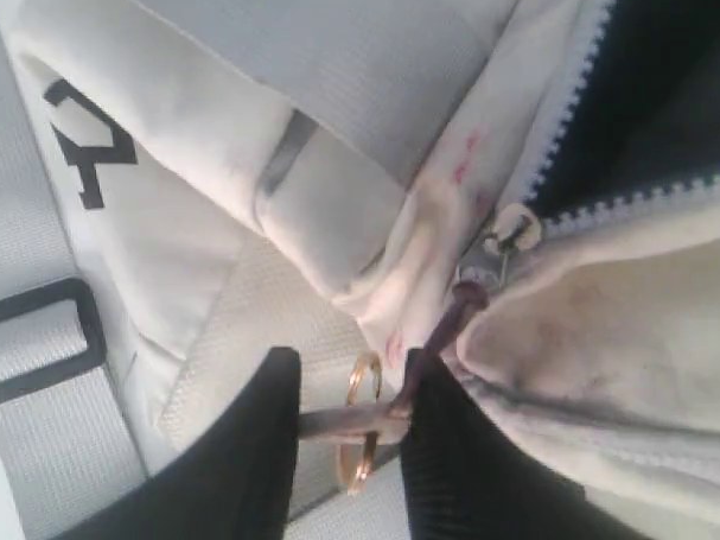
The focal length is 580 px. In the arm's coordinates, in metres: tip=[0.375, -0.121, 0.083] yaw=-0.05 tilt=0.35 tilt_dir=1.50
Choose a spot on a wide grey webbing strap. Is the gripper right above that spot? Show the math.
Wide grey webbing strap: pixel (367, 50)
Where the gripper would land: (353, 384)
Error right in the image ≈ 0.003 m
Error up in the image ≈ 0.073 m
Image right, in the arm's axes = (cos(yaw), sin(yaw)) = (cos(-0.05), sin(-0.05)) = (0.999, -0.050)
Image up, in the arm's axes = (-sin(yaw), cos(yaw)) = (0.050, 0.999)
Move = error right · image right + error up · image up = 0.003 · (0.999, -0.050) + 0.073 · (0.050, 0.999) = (0.007, 0.073) m
Goal = tip + move = (0.375, -0.121) + (0.007, 0.073) = (0.382, -0.048) m
Length of the move = √(0.007² + 0.073²) = 0.073 m
Lined up (within 0.02 m)? 0.073 ≥ 0.02, so no
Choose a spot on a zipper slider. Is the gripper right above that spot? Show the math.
Zipper slider: pixel (515, 232)
Where the gripper would land: (353, 384)
Error right in the image ≈ 0.036 m
Error up in the image ≈ 0.031 m
Image right, in the arm's axes = (cos(yaw), sin(yaw)) = (cos(-0.05), sin(-0.05)) = (0.999, -0.050)
Image up, in the arm's axes = (-sin(yaw), cos(yaw)) = (0.050, 0.999)
Move = error right · image right + error up · image up = 0.036 · (0.999, -0.050) + 0.031 · (0.050, 0.999) = (0.038, 0.029) m
Goal = tip + move = (0.375, -0.121) + (0.038, 0.029) = (0.413, -0.092) m
Length of the move = √(0.038² + 0.029²) = 0.048 m
Lined up (within 0.02 m)? 0.048 ≥ 0.02, so no
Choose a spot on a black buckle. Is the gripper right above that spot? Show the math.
Black buckle: pixel (69, 290)
Where the gripper would land: (353, 384)
Error right in the image ≈ -0.090 m
Error up in the image ≈ 0.012 m
Image right, in the arm's axes = (cos(yaw), sin(yaw)) = (cos(-0.05), sin(-0.05)) = (0.999, -0.050)
Image up, in the arm's axes = (-sin(yaw), cos(yaw)) = (0.050, 0.999)
Move = error right · image right + error up · image up = -0.090 · (0.999, -0.050) + 0.012 · (0.050, 0.999) = (-0.089, 0.016) m
Goal = tip + move = (0.375, -0.121) + (-0.089, 0.016) = (0.286, -0.105) m
Length of the move = √((-0.089)² + 0.016²) = 0.090 m
Lined up (within 0.02 m)? 0.090 ≥ 0.02, so no
